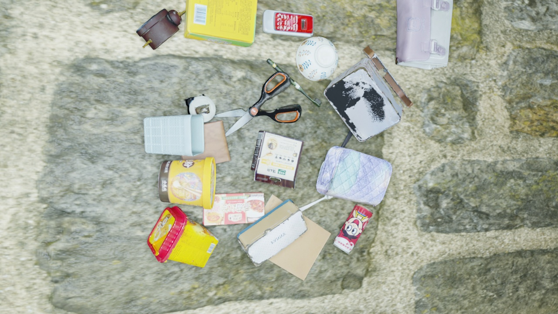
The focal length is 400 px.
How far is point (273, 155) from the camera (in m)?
0.984
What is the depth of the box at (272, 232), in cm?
99.5
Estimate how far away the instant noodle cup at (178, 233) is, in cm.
92.4
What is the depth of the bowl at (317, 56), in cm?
102.5
